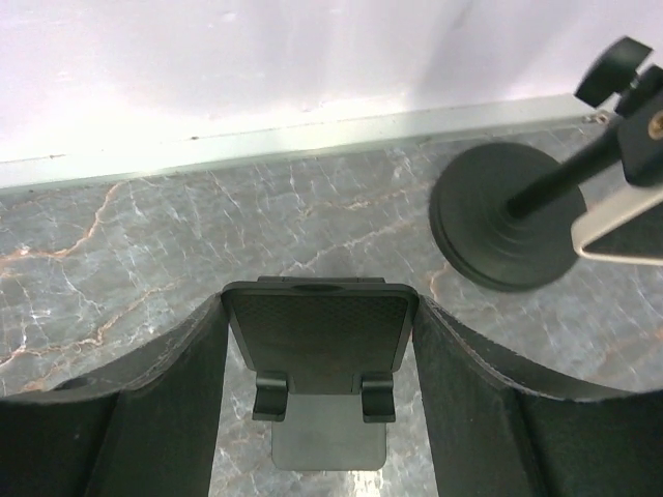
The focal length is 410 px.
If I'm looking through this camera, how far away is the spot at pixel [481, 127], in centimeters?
32.8 centimeters
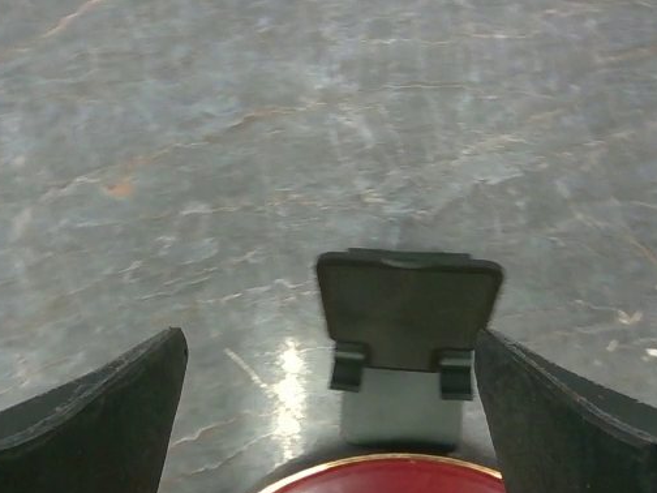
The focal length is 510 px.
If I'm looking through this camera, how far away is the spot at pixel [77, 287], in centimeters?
34.8 centimeters
